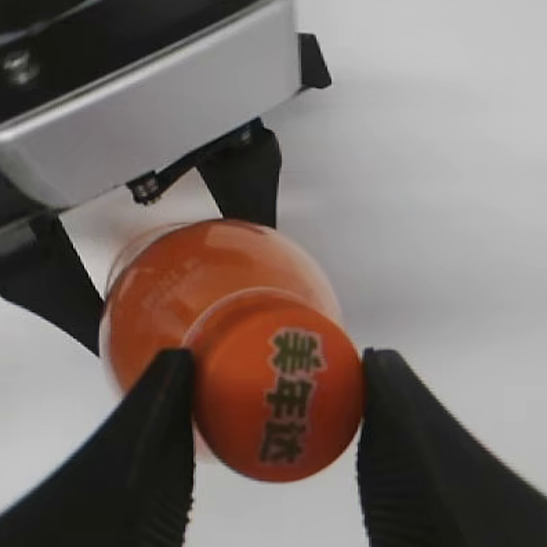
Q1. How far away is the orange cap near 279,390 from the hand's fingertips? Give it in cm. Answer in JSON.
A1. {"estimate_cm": 1.5}

